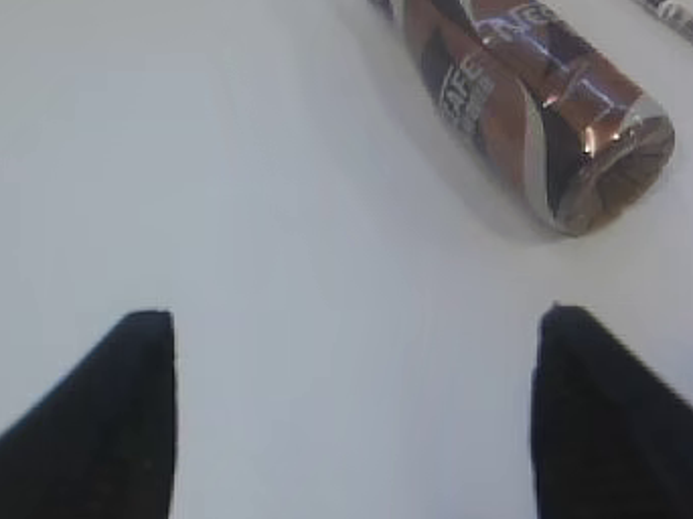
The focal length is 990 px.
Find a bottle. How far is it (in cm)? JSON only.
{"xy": [544, 108], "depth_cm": 34.5}
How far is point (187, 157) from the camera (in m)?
0.41
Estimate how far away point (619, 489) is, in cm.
9.0
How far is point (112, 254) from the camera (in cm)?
38.1
